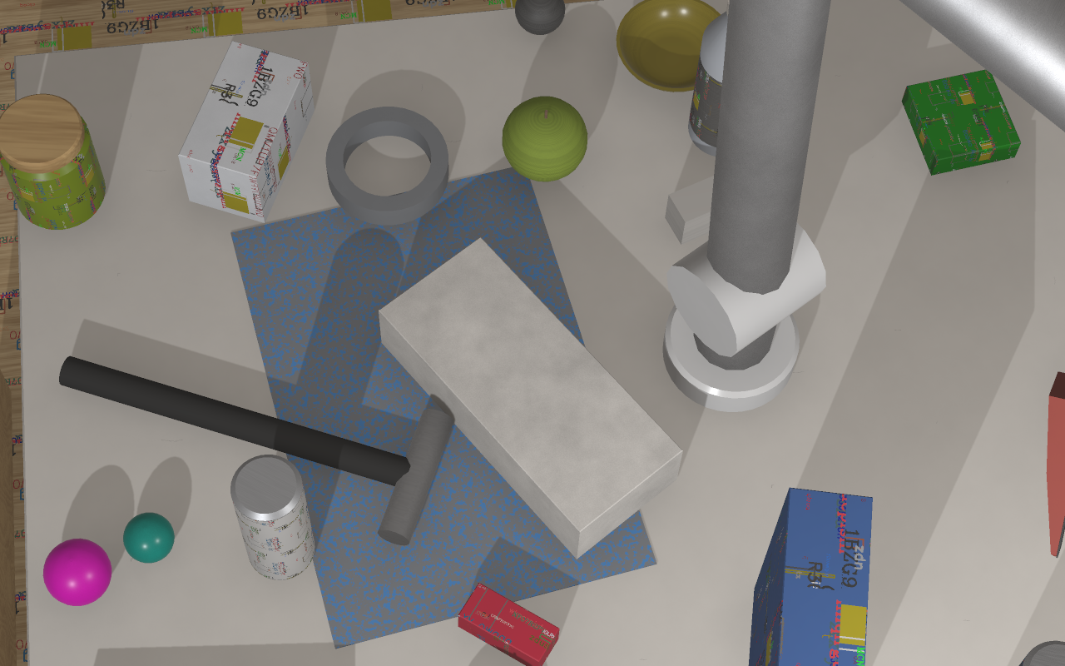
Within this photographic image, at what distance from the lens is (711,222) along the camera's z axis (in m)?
1.527

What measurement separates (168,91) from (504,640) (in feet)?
1.962

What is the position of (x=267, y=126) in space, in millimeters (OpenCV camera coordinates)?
(-222, -173, 1725)

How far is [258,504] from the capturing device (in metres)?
1.508

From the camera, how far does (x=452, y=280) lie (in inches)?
66.09

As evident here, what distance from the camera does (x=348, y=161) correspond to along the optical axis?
5.906 ft

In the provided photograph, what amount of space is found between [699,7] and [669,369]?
359 millimetres

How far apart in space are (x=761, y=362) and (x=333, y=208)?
395 mm

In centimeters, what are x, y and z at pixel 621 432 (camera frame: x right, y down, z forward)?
(7.0, 7.8, 162.1)

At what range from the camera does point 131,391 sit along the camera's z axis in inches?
65.64

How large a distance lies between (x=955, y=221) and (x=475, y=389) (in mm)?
461

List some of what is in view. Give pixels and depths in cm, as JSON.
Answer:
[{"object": "ball", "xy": [148, 537], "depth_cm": 159.8}]

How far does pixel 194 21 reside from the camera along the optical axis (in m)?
2.703

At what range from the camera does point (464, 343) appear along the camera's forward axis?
1.653 meters

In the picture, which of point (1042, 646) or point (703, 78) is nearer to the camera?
point (1042, 646)

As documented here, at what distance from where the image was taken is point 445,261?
5.759ft

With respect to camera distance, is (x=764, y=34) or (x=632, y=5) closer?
(x=764, y=34)

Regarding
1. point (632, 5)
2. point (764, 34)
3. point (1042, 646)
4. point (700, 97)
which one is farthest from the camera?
point (632, 5)
